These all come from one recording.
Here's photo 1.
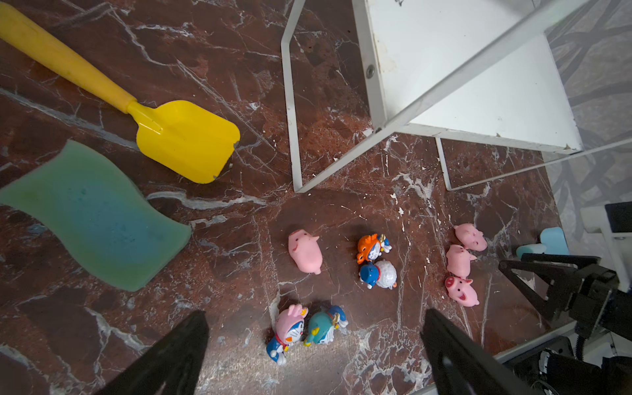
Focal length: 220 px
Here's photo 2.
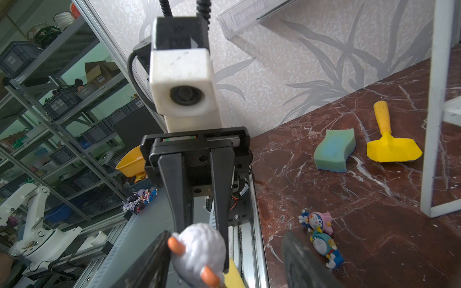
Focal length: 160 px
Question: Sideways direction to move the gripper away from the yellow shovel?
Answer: left

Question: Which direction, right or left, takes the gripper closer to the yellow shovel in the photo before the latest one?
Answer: left

